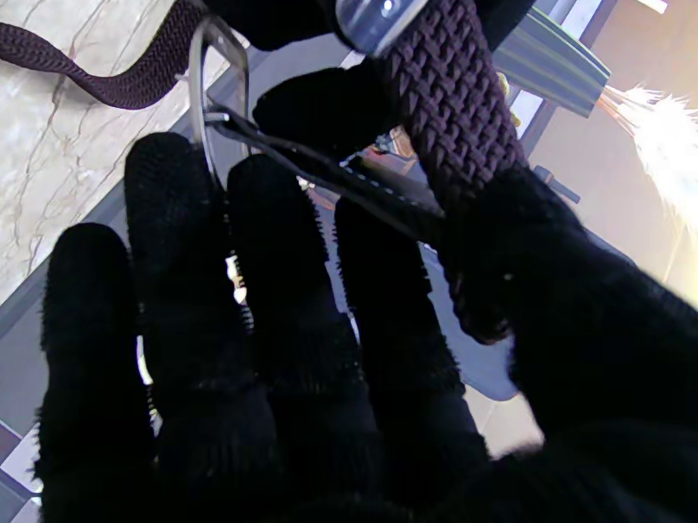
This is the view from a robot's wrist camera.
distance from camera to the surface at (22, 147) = 26.9 centimeters
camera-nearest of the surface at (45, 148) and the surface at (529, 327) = the surface at (529, 327)
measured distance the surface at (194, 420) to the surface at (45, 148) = 28.4 centimeters
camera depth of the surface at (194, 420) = 8.4 centimeters
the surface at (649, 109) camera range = 55.5 centimeters
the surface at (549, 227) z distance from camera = 8.4 centimeters
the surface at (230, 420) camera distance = 8.5 centimeters
